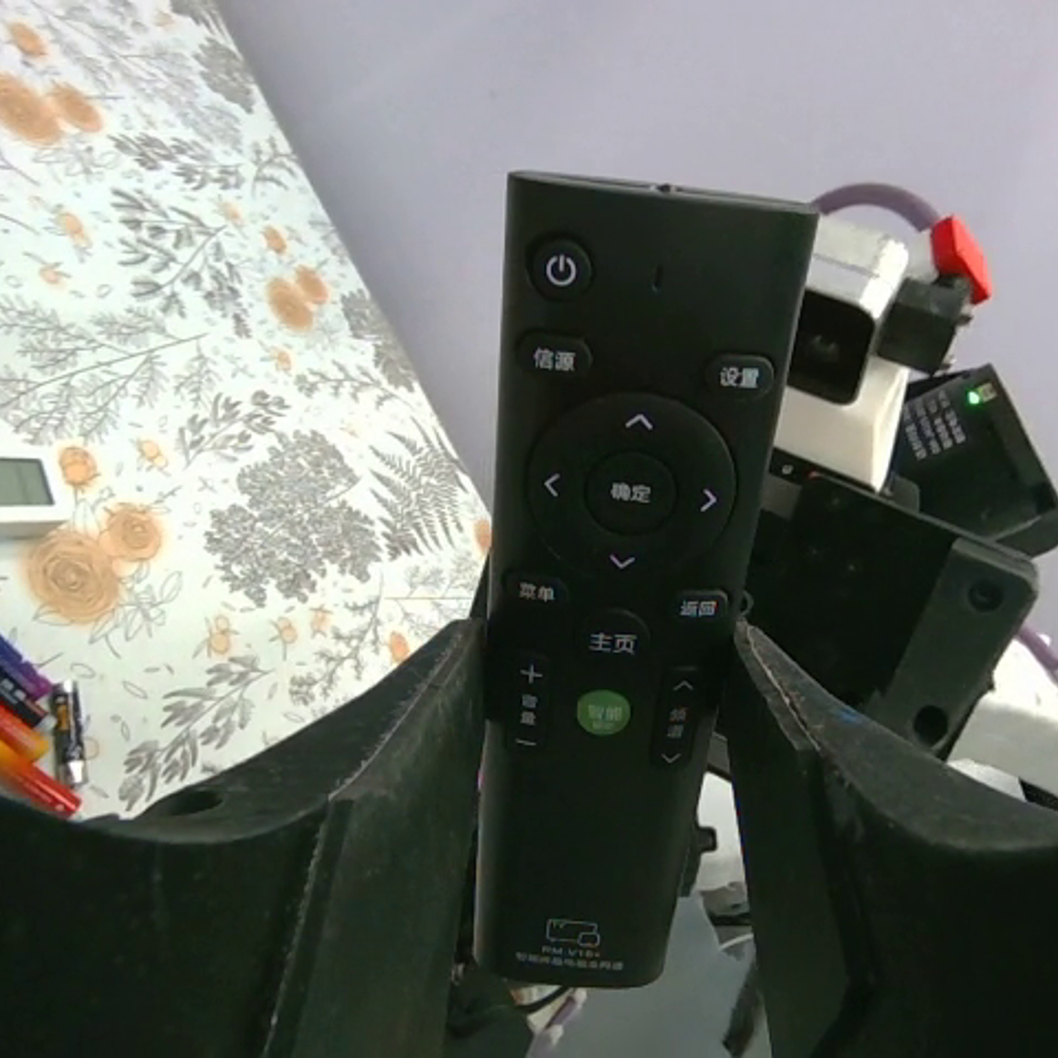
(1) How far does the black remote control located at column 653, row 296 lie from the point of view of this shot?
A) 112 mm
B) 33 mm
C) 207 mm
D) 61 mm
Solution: A
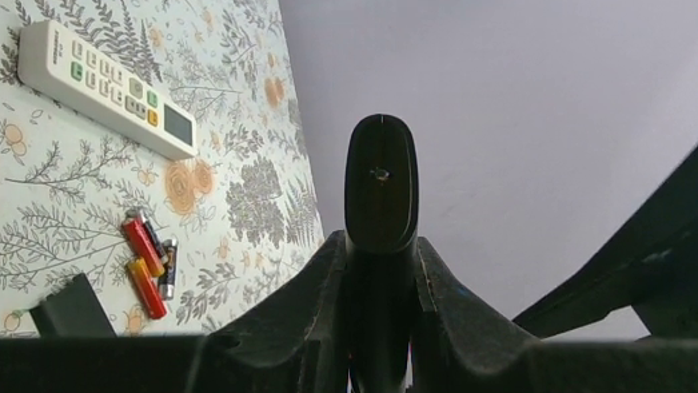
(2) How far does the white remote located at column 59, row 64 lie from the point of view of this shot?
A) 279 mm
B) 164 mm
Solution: A
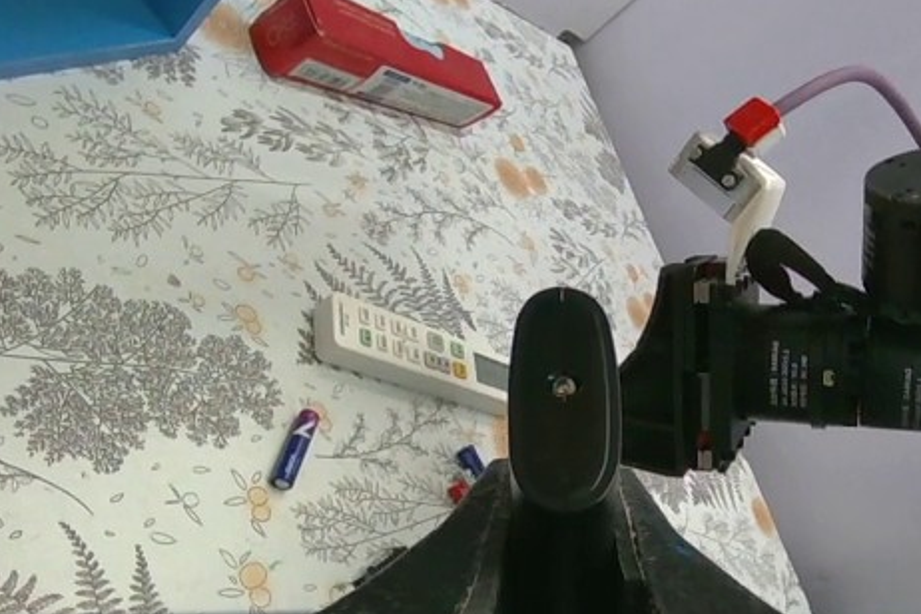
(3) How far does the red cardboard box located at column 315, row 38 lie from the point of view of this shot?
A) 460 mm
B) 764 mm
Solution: A
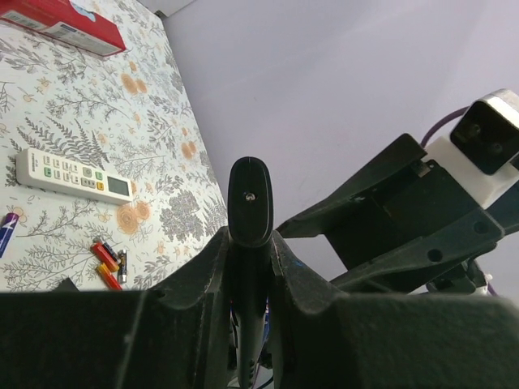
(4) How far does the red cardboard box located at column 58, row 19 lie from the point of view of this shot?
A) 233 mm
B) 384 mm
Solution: B
